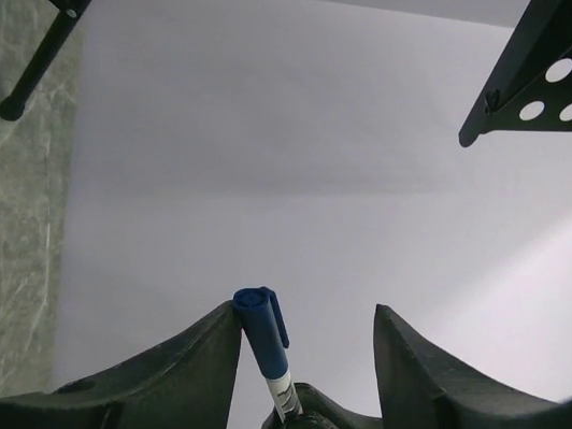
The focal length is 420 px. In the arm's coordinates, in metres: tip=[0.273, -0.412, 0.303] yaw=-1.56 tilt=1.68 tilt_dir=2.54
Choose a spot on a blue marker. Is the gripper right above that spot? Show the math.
Blue marker: at (257, 309)
Spot straight below the gripper: (277, 310)
Gap right in the picture ≈ 0.011 m (measured in the arm's xy plane; from this camera angle, the point appears left of the landing spot)
Gap up in the picture ≈ -0.001 m
Picture right, in the arm's axes = (cos(yaw), sin(yaw)) = (cos(-1.56), sin(-1.56)) = (0.011, -1.000)
Picture up, in the arm's axes = (-sin(yaw), cos(yaw)) = (1.000, 0.011)
Move = gap right × picture right + gap up × picture up = 0.011 × (0.011, -1.000) + (-0.001) × (1.000, 0.011) = (-0.001, -0.011) m
Goal = tip + move = (0.273, -0.412) + (-0.001, -0.011) = (0.272, -0.423) m
Distance to move = √((-0.001)² + (-0.011)²) = 0.011 m
Lined up (within 0.02 m)? 0.011 < 0.02, so yes
